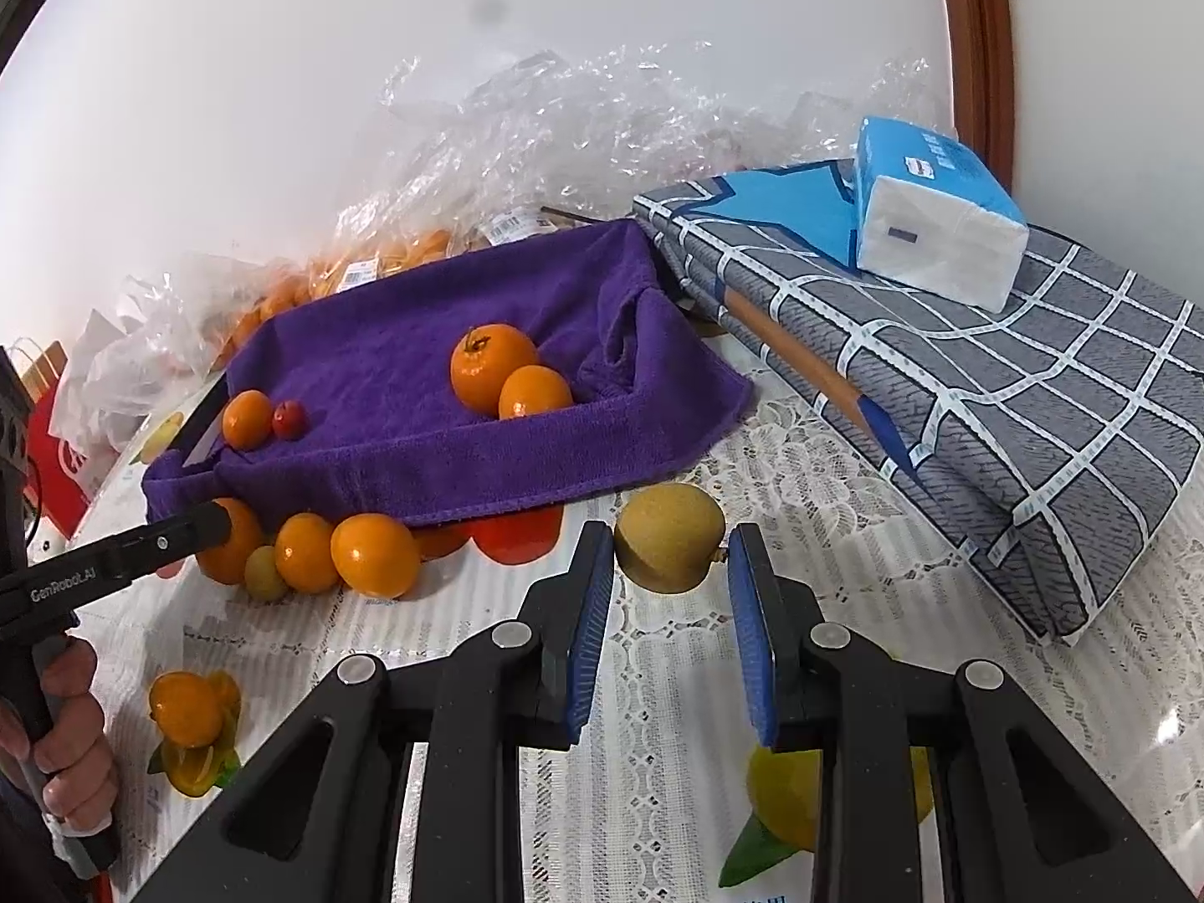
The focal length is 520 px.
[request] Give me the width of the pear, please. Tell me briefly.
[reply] Probably around 2.4 cm.
